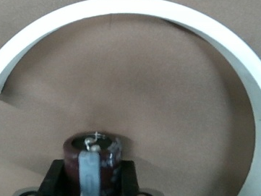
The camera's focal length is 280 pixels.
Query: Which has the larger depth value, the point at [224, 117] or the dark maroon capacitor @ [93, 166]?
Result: point at [224, 117]
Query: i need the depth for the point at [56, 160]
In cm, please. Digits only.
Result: 16.2
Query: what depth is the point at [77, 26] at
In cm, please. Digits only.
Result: 14.4
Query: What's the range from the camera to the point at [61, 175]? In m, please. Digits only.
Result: 0.148
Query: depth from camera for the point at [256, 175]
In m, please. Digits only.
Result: 0.161
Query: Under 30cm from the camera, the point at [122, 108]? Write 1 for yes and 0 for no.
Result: 1
